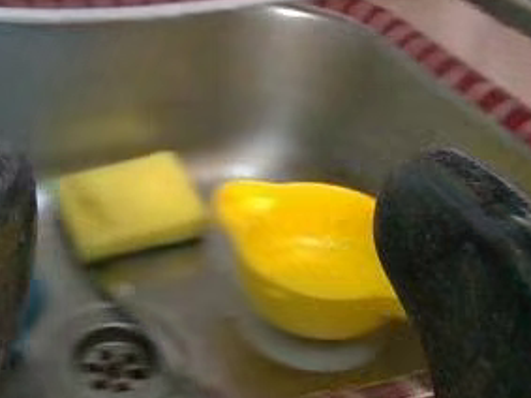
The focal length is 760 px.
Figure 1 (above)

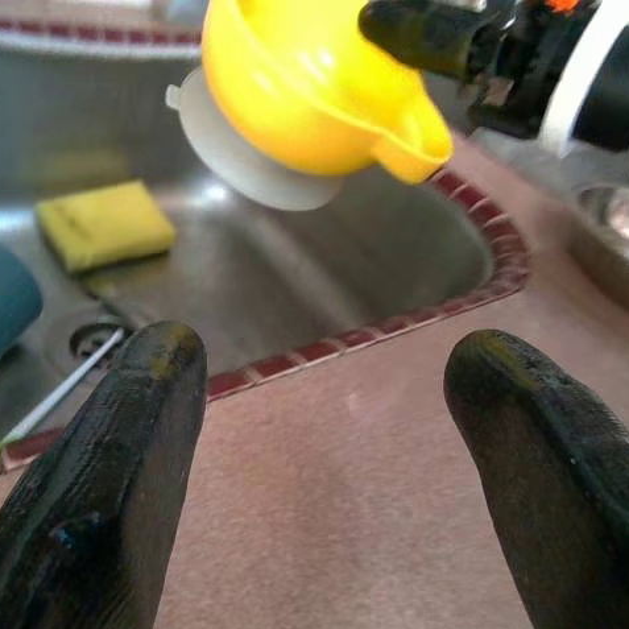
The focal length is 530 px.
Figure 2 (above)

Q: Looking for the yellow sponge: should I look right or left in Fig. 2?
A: left
